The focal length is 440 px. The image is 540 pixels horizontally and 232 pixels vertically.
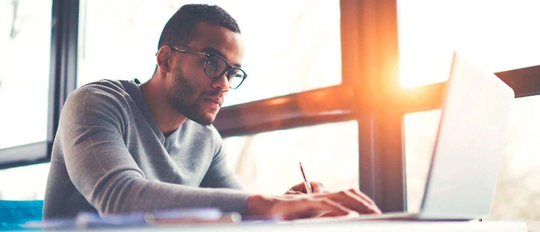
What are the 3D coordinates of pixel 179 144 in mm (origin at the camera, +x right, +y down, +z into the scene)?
(-300, 96, 1479)

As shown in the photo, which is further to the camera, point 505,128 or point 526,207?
point 526,207

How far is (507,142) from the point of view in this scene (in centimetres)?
141

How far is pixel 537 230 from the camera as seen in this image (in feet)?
4.39

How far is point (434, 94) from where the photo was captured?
4.87ft

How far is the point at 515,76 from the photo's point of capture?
1.38m

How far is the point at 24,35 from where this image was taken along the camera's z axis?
290cm

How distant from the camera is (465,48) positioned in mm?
1517

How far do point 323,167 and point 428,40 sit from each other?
0.61 m

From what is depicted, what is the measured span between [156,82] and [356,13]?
791mm

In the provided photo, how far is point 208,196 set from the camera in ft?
2.42

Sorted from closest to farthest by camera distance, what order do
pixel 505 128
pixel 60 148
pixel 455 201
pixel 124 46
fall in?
pixel 455 201
pixel 505 128
pixel 60 148
pixel 124 46

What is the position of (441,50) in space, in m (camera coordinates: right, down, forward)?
(0.60, -0.23, 1.56)

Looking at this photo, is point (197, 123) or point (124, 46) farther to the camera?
point (124, 46)

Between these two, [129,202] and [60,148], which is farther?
[60,148]

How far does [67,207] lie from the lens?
47.4 inches

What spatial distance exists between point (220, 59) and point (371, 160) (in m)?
0.66

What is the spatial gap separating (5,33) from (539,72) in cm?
308

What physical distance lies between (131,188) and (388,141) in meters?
1.04

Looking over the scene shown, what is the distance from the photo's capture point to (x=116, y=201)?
2.67 feet

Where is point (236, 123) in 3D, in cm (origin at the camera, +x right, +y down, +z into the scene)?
(-15, 3, 196)

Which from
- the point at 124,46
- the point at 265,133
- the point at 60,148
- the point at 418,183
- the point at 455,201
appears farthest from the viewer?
the point at 124,46

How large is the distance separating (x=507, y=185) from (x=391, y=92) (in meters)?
0.47
